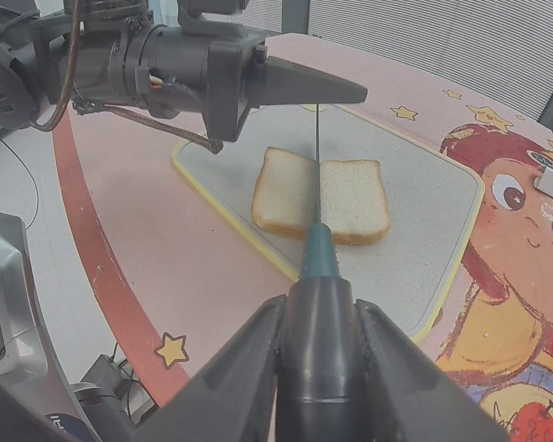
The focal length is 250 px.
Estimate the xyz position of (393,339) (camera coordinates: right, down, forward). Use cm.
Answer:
(3.3, 3.6, 6.6)

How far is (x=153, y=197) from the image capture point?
198 millimetres

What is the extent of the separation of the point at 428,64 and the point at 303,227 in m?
1.250

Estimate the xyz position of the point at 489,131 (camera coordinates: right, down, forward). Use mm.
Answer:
(295, -115, 250)

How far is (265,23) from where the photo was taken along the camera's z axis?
4.565 ft

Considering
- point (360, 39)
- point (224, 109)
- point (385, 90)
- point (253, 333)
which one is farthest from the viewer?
point (360, 39)

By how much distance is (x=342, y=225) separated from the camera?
0.158 meters

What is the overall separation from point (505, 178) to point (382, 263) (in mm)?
194

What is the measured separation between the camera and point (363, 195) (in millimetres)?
169

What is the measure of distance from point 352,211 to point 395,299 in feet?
0.209

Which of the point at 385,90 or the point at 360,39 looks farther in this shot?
the point at 360,39

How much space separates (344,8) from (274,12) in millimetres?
532

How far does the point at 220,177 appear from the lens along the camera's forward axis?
208 millimetres

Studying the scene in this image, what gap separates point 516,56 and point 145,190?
130.5 cm

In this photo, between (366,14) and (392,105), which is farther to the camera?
(366,14)

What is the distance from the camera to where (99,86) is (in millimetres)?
134

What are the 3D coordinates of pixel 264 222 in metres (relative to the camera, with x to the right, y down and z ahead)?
(-0.008, 0.001, 0.168)

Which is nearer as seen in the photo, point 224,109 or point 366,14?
point 224,109

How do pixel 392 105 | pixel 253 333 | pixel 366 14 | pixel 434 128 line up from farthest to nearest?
pixel 366 14 → pixel 392 105 → pixel 434 128 → pixel 253 333

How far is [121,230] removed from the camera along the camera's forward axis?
17.9cm

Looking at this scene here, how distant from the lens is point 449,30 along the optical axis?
2.337 ft

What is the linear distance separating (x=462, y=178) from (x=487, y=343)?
0.155m

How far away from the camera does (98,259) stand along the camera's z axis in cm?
16.4
